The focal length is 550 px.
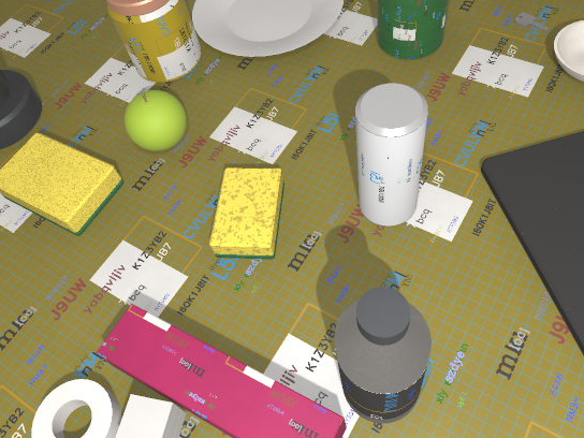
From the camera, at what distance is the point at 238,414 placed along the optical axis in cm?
39.5

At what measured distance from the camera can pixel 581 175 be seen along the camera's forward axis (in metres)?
0.49

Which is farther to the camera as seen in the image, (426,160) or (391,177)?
(426,160)

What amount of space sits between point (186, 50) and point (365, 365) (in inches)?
17.01

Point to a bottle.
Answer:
[382, 354]

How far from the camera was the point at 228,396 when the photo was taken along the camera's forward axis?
40.3 cm

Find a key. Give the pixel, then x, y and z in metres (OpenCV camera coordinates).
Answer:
(528, 20), at (0.266, -0.223, 0.615)

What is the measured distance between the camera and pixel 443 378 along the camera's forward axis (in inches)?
16.83

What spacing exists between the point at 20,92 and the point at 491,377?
1.834ft

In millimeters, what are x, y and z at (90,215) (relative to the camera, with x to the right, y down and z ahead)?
(-199, -4, 542)

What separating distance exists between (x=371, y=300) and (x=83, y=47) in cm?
56.0

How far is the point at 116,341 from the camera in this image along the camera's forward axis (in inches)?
17.18

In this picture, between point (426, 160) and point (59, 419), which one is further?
point (426, 160)

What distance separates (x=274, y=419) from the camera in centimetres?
39.0

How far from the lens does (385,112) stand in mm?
400

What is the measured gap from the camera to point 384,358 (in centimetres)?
31.8

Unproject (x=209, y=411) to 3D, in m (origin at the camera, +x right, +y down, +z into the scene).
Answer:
(-0.059, 0.139, 0.399)

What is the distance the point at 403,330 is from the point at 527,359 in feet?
0.60
